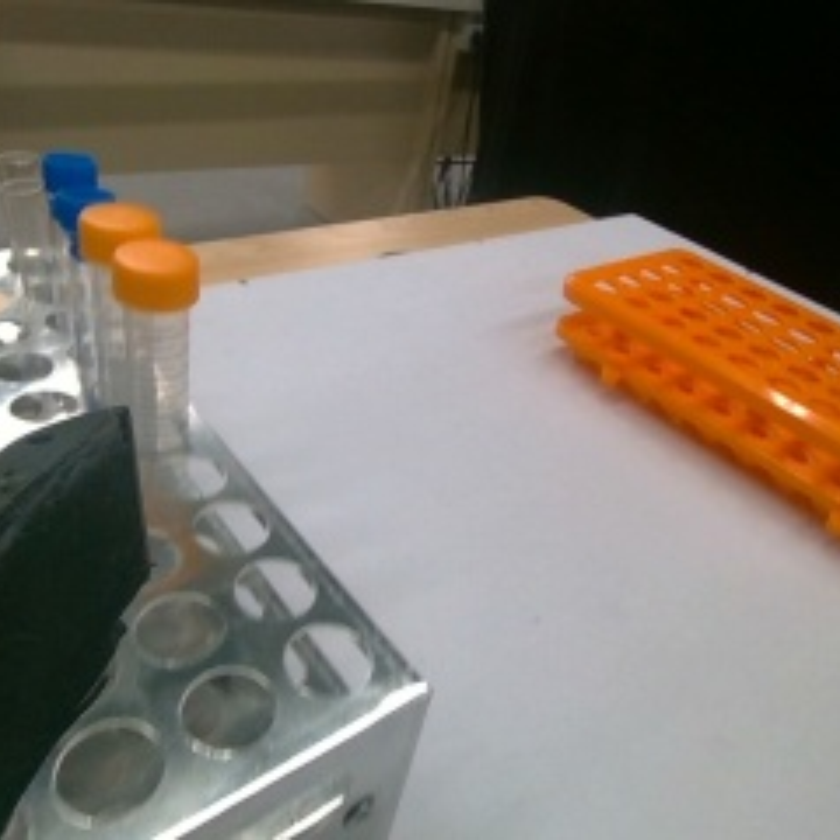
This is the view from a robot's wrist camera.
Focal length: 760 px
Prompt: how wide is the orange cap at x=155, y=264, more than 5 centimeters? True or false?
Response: false

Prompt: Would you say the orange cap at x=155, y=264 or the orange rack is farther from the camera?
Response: The orange rack is further away.

